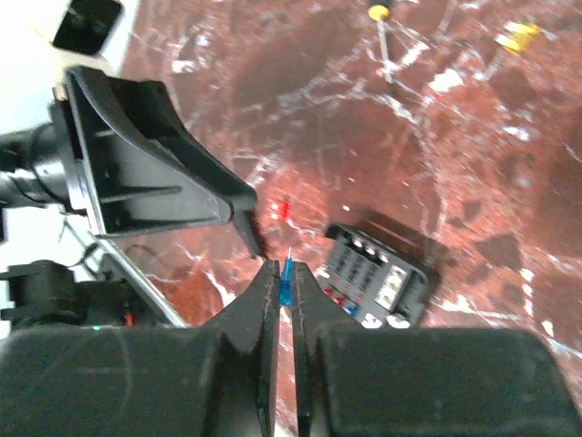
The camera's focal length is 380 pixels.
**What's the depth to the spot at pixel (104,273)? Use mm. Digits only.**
565

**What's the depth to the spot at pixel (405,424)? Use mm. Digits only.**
28

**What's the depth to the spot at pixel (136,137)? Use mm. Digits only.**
215

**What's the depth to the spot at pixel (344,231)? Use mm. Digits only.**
295

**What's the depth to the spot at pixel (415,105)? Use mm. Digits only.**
290

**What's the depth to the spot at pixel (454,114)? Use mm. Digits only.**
269

